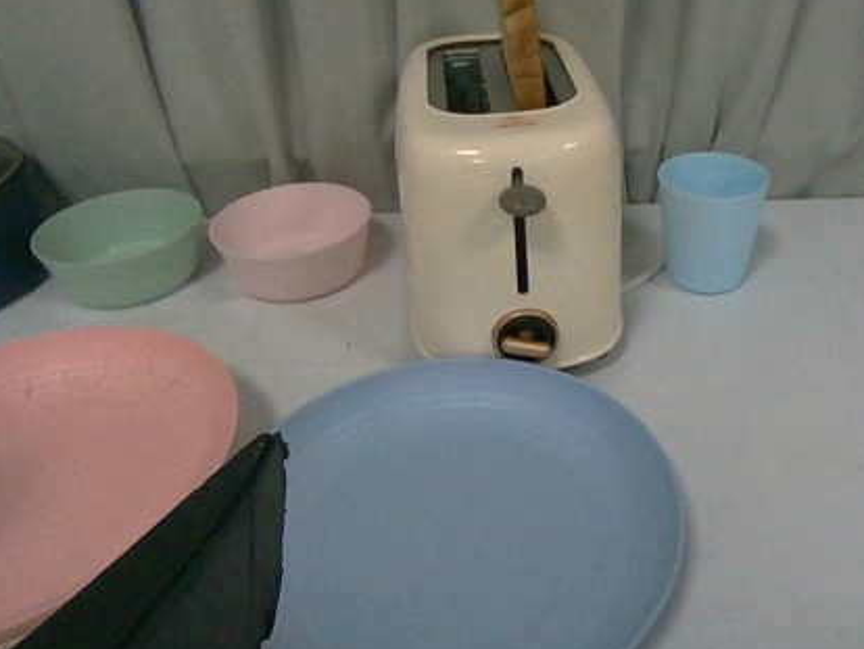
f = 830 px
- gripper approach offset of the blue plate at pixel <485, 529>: 0.212 meters
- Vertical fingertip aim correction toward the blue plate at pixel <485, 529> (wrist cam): down
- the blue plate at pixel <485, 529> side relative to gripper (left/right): left
